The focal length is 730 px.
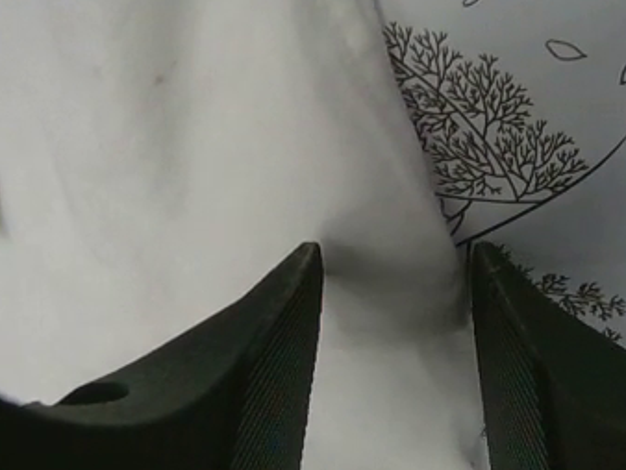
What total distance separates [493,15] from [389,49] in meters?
0.021

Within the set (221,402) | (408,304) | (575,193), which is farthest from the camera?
(408,304)

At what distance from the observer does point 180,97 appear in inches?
6.18

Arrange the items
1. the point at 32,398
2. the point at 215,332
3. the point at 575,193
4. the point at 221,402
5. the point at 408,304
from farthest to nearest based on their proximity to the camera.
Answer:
1. the point at 32,398
2. the point at 408,304
3. the point at 575,193
4. the point at 215,332
5. the point at 221,402

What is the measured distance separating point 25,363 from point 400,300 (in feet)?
0.411

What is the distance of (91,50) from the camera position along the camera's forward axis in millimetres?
159

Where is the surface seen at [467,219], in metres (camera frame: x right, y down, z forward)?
(0.031, -0.003, 0.145)

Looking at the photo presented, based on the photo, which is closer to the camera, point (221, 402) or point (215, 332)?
point (221, 402)

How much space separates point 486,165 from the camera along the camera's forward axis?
137 mm

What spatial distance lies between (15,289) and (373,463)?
0.350 ft

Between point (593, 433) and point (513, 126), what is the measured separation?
0.085 metres

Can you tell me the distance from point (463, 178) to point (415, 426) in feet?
0.224

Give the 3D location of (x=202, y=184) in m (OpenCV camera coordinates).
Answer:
(-0.024, -0.012, 0.167)

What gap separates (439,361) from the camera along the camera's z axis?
165mm

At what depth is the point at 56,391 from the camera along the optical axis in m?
0.229

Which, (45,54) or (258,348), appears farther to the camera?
(45,54)

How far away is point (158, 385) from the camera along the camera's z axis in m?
0.081

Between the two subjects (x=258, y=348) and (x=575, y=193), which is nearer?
(x=258, y=348)

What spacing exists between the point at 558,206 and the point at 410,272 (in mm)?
35

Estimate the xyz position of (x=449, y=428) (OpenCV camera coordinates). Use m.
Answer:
(0.032, 0.045, 0.174)

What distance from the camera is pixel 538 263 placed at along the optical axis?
14.4cm

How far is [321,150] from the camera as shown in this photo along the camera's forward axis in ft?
0.492

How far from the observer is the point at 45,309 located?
0.210 m
